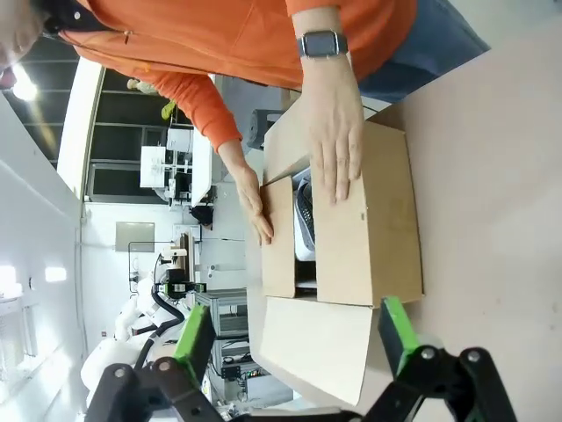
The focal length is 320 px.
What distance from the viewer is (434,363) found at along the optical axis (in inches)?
3.50

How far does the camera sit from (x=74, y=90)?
4.478 m

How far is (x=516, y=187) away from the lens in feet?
0.941

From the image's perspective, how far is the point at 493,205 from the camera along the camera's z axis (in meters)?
0.315

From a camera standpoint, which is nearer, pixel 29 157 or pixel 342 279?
pixel 342 279

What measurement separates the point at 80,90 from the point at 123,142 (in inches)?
51.41

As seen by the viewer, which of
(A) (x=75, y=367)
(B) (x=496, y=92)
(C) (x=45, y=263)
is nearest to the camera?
(B) (x=496, y=92)

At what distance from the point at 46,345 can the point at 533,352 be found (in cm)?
438.3

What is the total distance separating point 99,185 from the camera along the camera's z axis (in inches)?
196.73

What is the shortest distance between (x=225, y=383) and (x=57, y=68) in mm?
5648

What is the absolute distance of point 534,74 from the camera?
0.249m

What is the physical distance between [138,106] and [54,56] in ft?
6.568

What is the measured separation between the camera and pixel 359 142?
1.221 feet

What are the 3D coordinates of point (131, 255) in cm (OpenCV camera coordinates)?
(-260.0, 66.3, 506.8)

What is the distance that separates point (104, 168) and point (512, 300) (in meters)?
5.968

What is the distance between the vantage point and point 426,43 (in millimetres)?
525

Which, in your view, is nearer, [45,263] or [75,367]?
[45,263]

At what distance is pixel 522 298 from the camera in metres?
0.272

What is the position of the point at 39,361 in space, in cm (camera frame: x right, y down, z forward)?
(-280.0, 167.0, 261.9)

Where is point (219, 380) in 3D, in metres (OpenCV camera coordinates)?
(-0.464, 1.233, 2.160)

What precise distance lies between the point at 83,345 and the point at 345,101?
233.82 inches

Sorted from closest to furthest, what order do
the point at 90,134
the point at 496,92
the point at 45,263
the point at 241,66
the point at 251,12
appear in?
the point at 496,92, the point at 251,12, the point at 241,66, the point at 45,263, the point at 90,134

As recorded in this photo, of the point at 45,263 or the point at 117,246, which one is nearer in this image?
the point at 45,263
